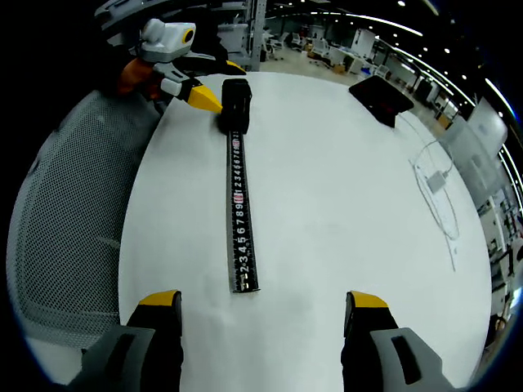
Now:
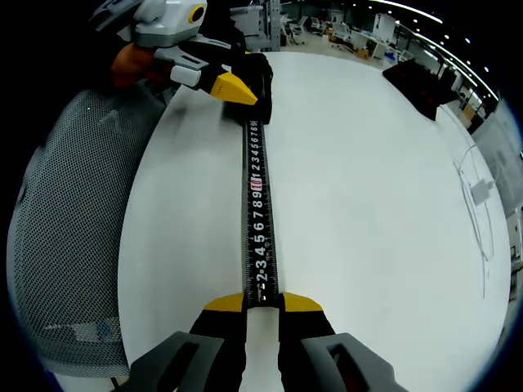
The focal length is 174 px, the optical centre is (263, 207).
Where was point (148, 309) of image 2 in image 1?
[146, 283]
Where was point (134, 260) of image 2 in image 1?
[135, 241]
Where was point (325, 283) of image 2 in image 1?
[293, 249]
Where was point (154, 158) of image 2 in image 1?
[153, 159]
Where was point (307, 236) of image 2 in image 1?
[277, 214]
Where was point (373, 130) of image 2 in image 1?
[332, 138]
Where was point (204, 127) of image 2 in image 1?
[195, 137]
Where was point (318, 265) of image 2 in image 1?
[286, 235]
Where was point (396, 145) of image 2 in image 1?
[353, 149]
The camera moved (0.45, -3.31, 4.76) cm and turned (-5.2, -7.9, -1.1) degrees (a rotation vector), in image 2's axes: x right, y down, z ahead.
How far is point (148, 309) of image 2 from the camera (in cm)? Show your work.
In image 1: (146, 283)
Lens distortion: too large to triangulate
Depth ~ 11.9 cm
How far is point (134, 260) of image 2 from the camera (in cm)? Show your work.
In image 1: (135, 241)
Lens distortion: too large to triangulate
Depth ~ 13.8 cm
